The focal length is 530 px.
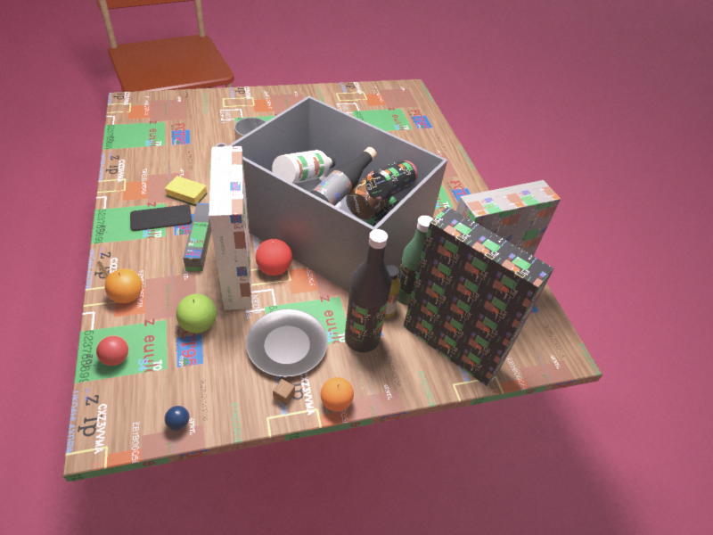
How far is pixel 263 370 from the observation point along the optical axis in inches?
40.68

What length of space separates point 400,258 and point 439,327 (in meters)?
0.25

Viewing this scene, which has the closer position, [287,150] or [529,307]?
[529,307]

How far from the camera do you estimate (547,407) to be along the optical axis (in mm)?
1804

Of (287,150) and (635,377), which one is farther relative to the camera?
(635,377)

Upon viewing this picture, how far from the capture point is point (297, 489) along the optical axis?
5.093 feet

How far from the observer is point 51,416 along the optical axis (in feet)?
5.37

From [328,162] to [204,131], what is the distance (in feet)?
1.64

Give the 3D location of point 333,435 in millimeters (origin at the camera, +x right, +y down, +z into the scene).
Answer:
(-72, 529, 1673)

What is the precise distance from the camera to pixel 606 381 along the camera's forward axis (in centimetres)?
189.6

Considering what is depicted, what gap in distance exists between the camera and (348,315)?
105.0 centimetres

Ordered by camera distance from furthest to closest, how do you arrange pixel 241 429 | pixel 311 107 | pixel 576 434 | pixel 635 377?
pixel 635 377 > pixel 576 434 > pixel 311 107 > pixel 241 429

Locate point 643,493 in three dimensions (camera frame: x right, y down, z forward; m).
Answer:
(0.880, 0.694, 1.633)

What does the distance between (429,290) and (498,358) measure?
18.1 cm

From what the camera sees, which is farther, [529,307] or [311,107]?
[311,107]

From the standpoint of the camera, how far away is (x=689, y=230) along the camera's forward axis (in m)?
2.50

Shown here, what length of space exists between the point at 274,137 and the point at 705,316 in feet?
6.20

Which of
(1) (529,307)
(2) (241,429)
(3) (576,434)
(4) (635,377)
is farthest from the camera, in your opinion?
(4) (635,377)

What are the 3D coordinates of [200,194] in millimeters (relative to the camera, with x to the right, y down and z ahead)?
(-396, -185, 1355)

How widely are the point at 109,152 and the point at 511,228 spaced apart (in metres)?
1.10

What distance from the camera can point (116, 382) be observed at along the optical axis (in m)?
1.01

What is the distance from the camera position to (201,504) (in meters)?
1.50

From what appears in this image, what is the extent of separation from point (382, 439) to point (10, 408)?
1.16m
